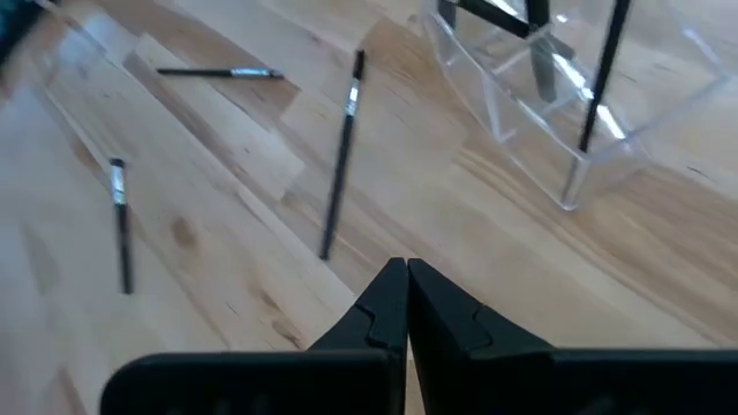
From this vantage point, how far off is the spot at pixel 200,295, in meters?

0.283

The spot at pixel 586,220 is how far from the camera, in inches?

8.0

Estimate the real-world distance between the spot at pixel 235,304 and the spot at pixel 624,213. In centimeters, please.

25.3

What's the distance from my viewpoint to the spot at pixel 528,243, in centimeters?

21.0

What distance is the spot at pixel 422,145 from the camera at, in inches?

9.8

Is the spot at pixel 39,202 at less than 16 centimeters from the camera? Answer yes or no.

No

